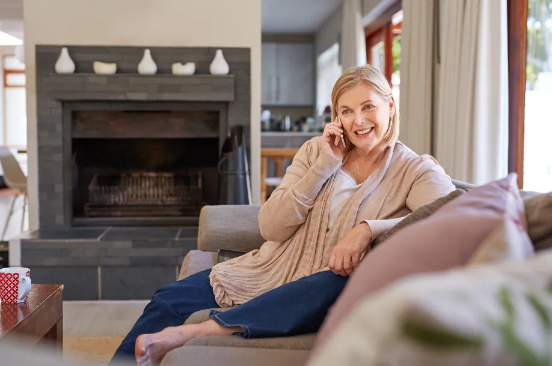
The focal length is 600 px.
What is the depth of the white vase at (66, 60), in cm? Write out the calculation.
Opposite edges: (64, 47), (64, 74)
Actual size: about 16.4 cm
Size in the image = 74 - 47 = 27 px
Distance from the camera = focal length * actual size / size in the image = 600 * 16.4 / 27 = 364.4 cm
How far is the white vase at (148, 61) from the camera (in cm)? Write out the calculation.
Opposite edges: (147, 48), (147, 74)
Actual size: about 16.2 cm
Size in the image = 74 - 48 = 26 px
Distance from the camera = focal length * actual size / size in the image = 600 * 16.2 / 26 = 373.8 cm
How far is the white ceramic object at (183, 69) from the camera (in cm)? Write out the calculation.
Opposite edges: (171, 68), (195, 68)
Actual size: about 14.8 cm
Size in the image = 195 - 171 = 24 px
Distance from the camera = focal length * actual size / size in the image = 600 * 14.8 / 24 = 370.0 cm
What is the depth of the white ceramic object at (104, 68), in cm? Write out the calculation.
Opposite edges: (92, 67), (117, 69)
Actual size: about 14.8 cm
Size in the image = sqrt((117 - 92)^2 + (69 - 67)^2) = 25 px
Distance from the camera = focal length * actual size / size in the image = 600 * 14.8 / 25 = 355.2 cm
